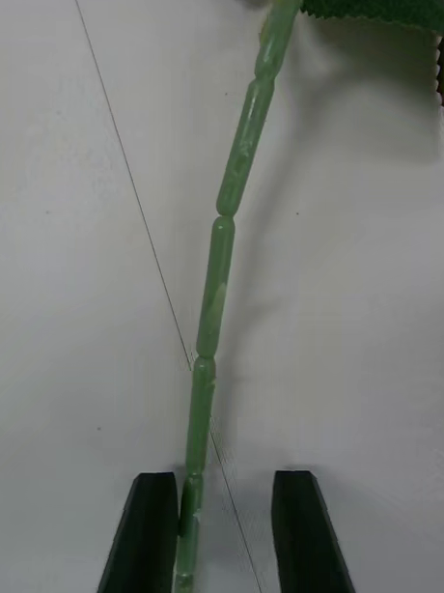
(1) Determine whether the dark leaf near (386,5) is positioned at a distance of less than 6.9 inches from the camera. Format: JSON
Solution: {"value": true}
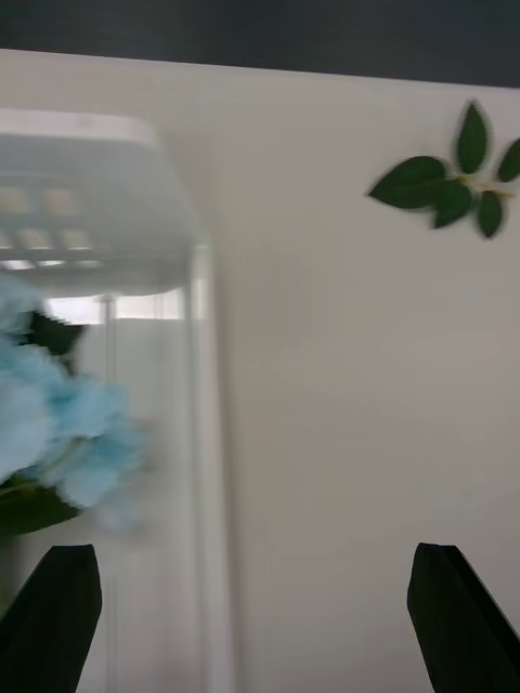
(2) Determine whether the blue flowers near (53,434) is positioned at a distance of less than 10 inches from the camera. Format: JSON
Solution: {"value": true}
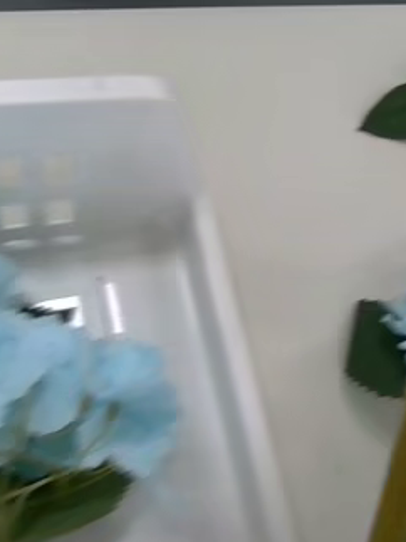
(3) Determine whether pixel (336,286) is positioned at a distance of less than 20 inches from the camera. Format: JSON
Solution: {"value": true}
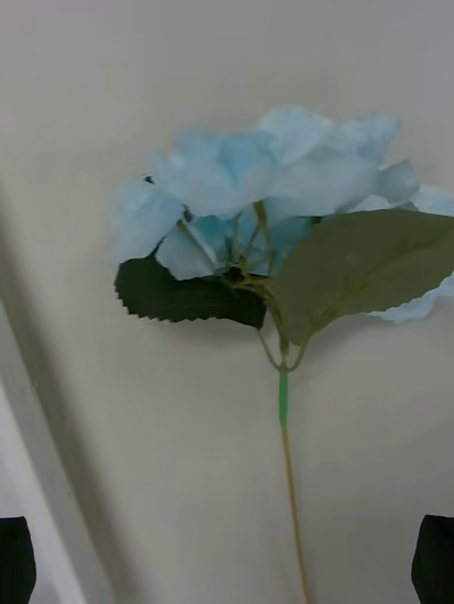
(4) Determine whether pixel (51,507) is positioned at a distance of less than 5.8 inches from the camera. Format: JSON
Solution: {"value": false}
